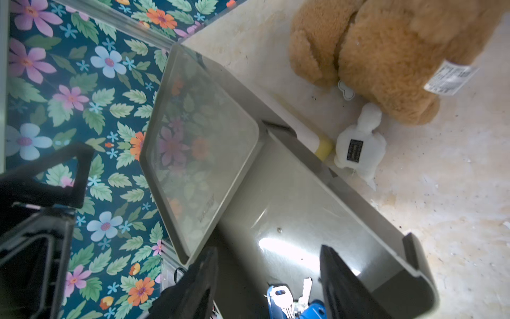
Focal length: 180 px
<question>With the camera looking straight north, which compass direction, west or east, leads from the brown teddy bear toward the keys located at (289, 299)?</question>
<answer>west</answer>
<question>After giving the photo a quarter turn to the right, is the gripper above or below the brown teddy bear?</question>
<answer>above</answer>
